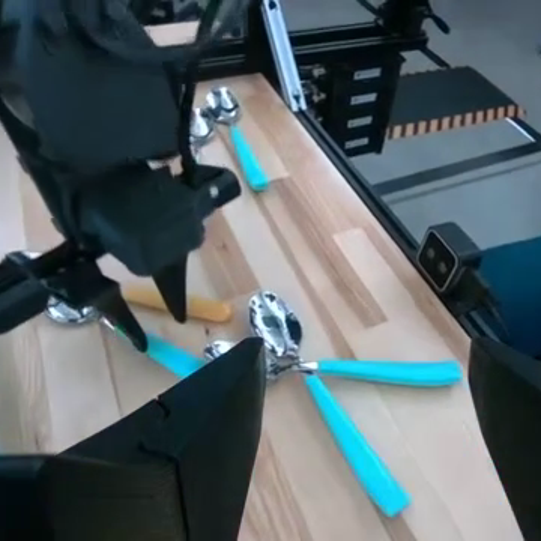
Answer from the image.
fingertip offset to the teal-and-silver handle at (383, 489): right 28 mm; down 180 mm; forward 150 mm
